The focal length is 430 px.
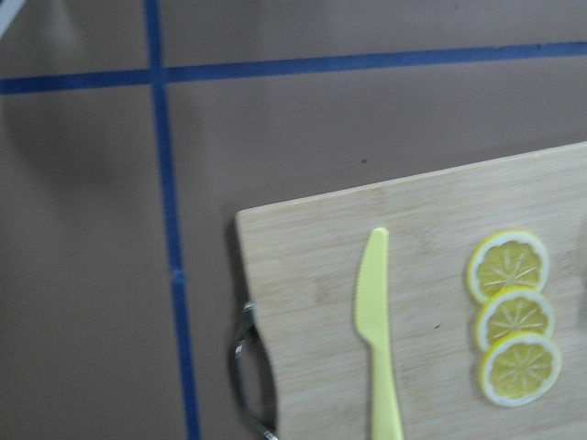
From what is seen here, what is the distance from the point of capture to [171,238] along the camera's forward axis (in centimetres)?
29.9

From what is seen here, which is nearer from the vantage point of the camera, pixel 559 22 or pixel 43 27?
pixel 43 27

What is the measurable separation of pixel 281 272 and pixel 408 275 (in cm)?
9.0

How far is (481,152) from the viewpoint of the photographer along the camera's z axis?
0.31 metres

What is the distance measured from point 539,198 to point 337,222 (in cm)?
14.3

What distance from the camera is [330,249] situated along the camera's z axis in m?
0.30

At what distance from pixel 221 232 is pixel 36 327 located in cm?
14.6

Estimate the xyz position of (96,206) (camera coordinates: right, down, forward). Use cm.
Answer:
(-13.5, -1.1, 29.3)

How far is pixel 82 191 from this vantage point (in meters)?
0.29

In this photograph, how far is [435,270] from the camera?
11.90 inches

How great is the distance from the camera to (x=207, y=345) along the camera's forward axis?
1.011 ft

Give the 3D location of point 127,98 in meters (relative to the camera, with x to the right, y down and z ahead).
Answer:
(-0.112, -0.083, 0.287)

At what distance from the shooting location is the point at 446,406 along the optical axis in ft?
1.03

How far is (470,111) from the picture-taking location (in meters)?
0.30

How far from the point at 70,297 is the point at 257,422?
162 millimetres

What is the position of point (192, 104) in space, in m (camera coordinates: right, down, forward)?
(-0.069, -0.081, 0.290)

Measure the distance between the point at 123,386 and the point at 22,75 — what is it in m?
0.22

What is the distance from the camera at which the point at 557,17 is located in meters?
0.30

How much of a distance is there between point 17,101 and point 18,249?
0.328 feet

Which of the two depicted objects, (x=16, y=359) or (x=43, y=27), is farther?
(x=16, y=359)

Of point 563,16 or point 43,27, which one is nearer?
point 43,27
